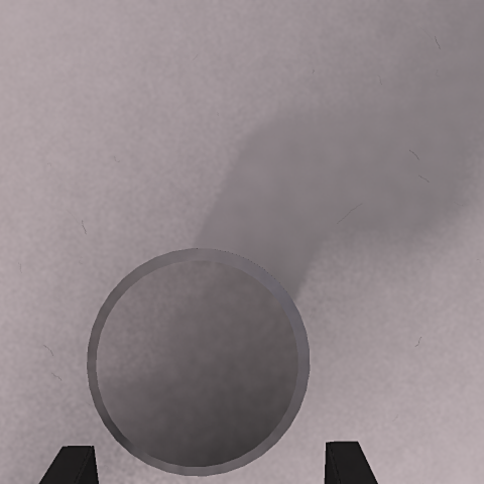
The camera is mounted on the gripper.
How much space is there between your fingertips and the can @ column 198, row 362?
~3.1 centimetres.
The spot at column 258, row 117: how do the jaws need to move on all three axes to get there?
Right: 2.0 centimetres, then up: 9.7 centimetres, then forward: 16.6 centimetres.
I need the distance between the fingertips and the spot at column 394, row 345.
~15.2 centimetres.
